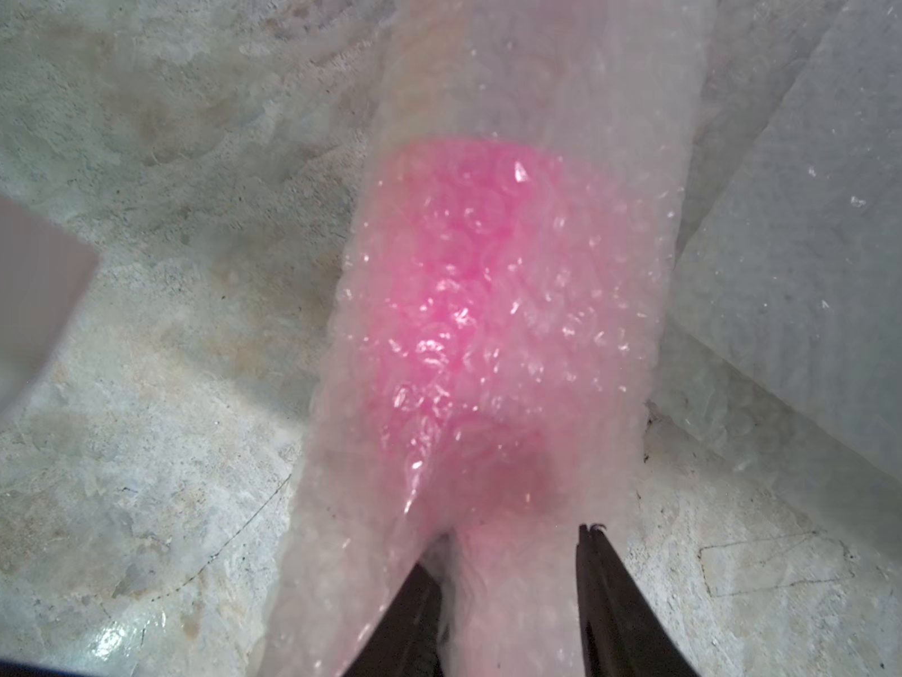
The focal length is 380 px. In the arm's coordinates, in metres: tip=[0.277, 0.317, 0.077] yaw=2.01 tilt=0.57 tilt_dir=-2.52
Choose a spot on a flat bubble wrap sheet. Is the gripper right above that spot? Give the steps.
Flat bubble wrap sheet: at (866, 263)
Going straight down, the gripper lands at: (526, 480)
Offset right in the image ≈ 0.135 m
Offset up in the image ≈ 0.082 m
Image right, in the arm's axes = (cos(yaw), sin(yaw)) = (cos(2.01), sin(2.01)) = (-0.425, 0.905)
Image up, in the arm's axes = (-sin(yaw), cos(yaw)) = (-0.905, -0.425)
Move = offset right × image right + offset up × image up = 0.135 × (-0.425, 0.905) + 0.082 × (-0.905, -0.425) = (-0.132, 0.087) m
Target = tip + move = (0.277, 0.317) + (-0.132, 0.087) = (0.145, 0.404) m
Distance to move = √((-0.132)² + 0.087²) = 0.158 m
Lined up (within 0.02 m)? 0.158 ≥ 0.02, so no
